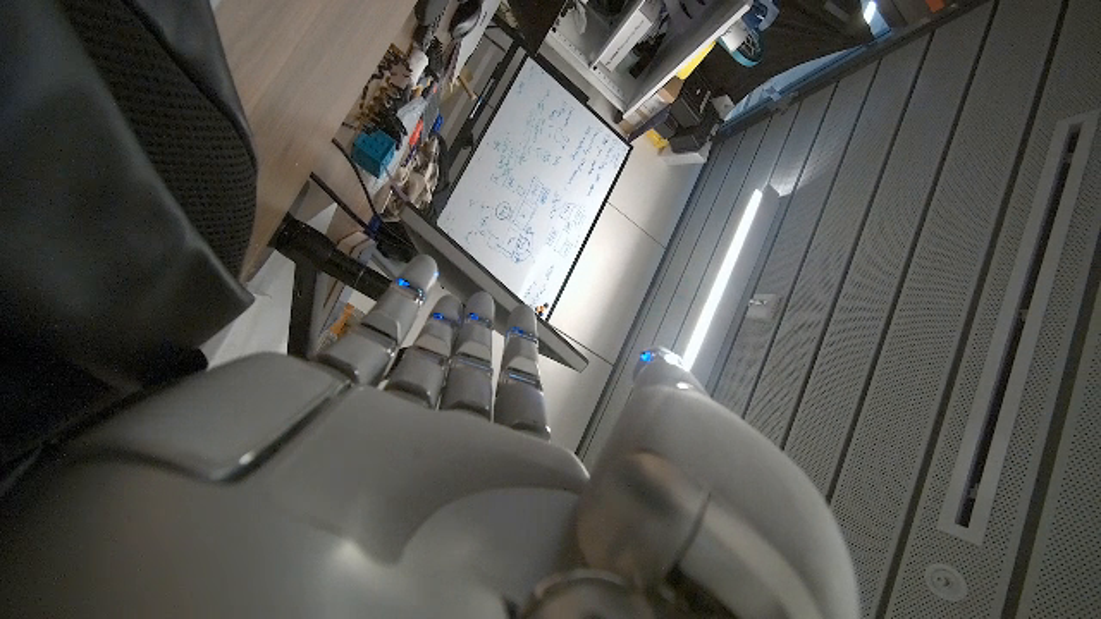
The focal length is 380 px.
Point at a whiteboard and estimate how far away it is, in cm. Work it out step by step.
Location: (518, 217)
Edge pixels: (475, 153), (596, 218)
Size in the image = √((596 - 475)² + (218 - 153)²) = 137 px
True size ≈ 77.9 cm
Depth = focal length × true size / size in the image = 380 × 77.9 / 137 = 216.1 cm
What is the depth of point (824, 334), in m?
1.516
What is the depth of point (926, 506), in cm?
103.9
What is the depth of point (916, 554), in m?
1.015
